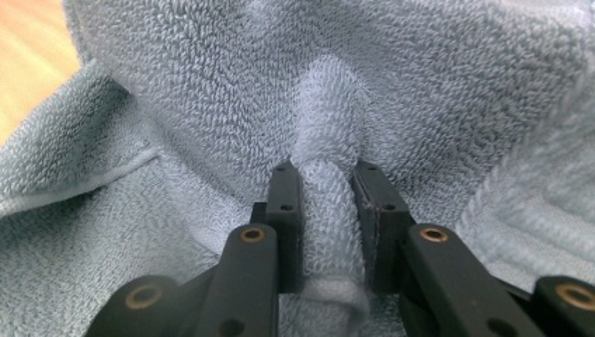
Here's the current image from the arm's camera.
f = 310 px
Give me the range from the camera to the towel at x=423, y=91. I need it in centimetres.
9.6 cm

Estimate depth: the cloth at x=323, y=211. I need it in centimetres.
8.6 cm

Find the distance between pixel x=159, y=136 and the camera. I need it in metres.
0.142 m

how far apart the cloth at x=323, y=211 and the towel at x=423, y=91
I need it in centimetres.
4.9 cm

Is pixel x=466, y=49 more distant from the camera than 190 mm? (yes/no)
No

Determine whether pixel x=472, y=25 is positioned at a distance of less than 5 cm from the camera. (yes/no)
No

